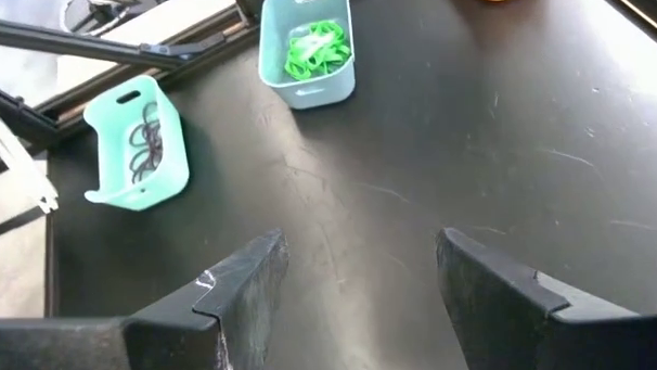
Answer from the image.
| straight-line distance the point at (133, 173) to the point at (152, 137) (centimetres) | 5.1 |
| lens-to-point at (152, 137) distance (centimetres) | 45.9 |
| the point at (125, 96) depth (from camera) (centimetres) | 44.8 |
| nearer to lens (the point at (318, 93) / the point at (133, 173)) | point at (318, 93) |
| depth reading for the point at (176, 260) (centimetres) | 39.1 |
| true distance the point at (378, 50) to the point at (318, 93) (centimetres) | 10.8 |
| more remote of the point at (378, 50) and the point at (585, 85) | point at (378, 50) |
